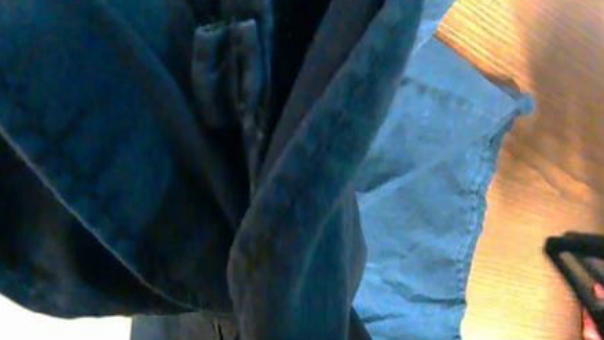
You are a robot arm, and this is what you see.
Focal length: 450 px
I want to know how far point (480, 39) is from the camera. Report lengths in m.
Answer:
around 0.37 meters
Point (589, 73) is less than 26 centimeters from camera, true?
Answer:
no
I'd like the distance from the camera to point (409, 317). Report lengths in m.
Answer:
around 0.37 meters
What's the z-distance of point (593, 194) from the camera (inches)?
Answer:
around 19 inches
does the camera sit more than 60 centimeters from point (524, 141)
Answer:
no
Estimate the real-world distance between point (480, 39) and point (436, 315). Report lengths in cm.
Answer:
around 24 centimeters
